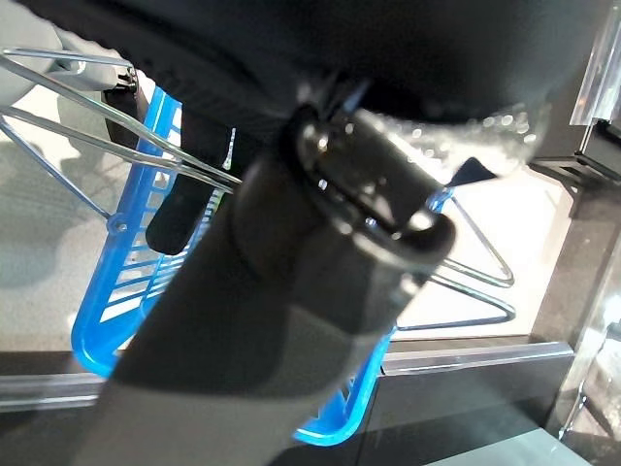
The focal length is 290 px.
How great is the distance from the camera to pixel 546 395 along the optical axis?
0.969 metres

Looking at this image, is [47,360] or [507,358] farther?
[507,358]

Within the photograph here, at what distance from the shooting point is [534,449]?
91.3 centimetres

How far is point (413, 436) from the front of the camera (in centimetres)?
73.7

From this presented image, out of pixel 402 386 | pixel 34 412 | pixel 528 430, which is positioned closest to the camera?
pixel 34 412

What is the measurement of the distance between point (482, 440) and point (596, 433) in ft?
1.692

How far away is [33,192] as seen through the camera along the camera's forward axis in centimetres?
43.8

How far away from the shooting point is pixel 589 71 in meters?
0.695

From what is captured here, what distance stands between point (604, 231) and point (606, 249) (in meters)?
0.061

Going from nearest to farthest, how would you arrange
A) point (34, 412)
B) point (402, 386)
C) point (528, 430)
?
point (34, 412) < point (402, 386) < point (528, 430)

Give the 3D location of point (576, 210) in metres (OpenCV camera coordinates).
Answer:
(0.924, -0.137, 1.012)

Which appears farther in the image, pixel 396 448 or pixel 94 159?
pixel 396 448

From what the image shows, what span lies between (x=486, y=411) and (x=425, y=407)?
26.4 cm

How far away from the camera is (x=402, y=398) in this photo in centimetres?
68.0

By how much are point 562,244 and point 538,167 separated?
0.370 m

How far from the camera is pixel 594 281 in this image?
950 millimetres

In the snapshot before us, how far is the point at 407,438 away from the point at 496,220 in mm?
647

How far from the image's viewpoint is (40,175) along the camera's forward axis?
17.18 inches

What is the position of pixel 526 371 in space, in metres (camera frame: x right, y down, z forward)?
(0.639, 0.363, 0.870)

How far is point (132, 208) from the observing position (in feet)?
0.837

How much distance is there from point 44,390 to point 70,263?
191mm

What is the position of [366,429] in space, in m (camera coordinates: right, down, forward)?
(0.122, 0.404, 0.658)

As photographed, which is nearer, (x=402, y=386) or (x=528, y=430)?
(x=402, y=386)
